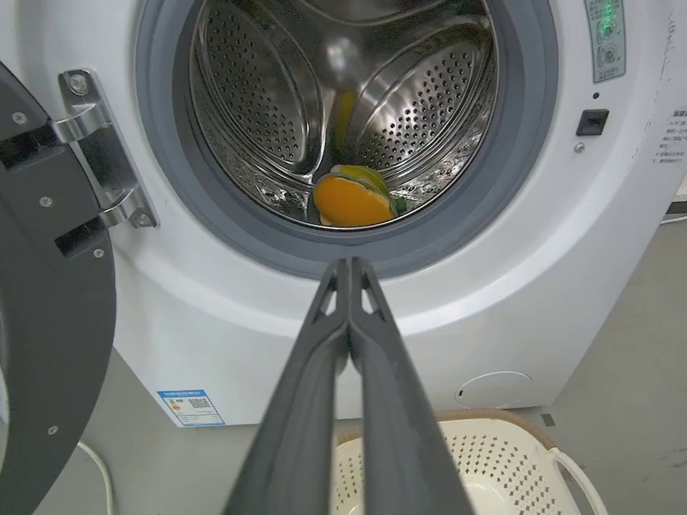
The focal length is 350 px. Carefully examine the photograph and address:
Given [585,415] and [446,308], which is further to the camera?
[585,415]

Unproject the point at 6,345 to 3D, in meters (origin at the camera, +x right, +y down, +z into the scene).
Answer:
(-0.240, 0.063, 0.249)

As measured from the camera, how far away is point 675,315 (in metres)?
0.694

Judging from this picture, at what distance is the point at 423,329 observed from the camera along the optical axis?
42.1cm

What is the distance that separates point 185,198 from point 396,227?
0.233m

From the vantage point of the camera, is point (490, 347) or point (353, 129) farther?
point (353, 129)

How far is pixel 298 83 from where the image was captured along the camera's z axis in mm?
615

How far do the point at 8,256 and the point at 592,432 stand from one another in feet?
2.472

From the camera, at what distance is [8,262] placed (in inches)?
9.47

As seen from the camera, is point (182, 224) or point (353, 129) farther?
point (353, 129)

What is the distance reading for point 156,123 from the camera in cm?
28.5

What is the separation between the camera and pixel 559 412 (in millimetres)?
571

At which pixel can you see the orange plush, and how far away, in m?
(350, 202), 0.549 m

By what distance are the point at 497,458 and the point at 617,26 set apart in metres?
0.498

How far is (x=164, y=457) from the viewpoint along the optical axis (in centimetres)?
57.3

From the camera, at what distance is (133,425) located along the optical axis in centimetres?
61.4

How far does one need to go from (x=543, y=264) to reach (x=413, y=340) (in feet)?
0.565

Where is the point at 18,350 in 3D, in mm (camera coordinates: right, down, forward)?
(-238, 68, 258)
